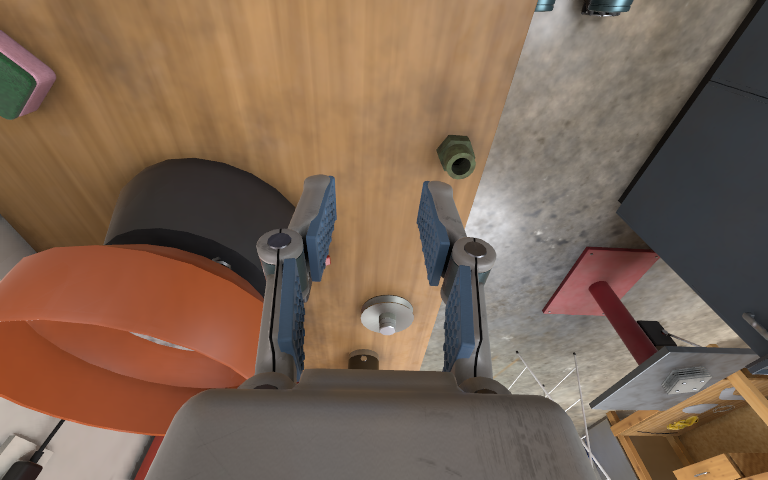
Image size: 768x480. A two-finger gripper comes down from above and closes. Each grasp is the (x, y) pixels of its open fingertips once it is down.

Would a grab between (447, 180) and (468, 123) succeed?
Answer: Yes

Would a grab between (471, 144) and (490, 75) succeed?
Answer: No

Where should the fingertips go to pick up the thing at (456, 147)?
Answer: [[431, 163], [479, 139]]

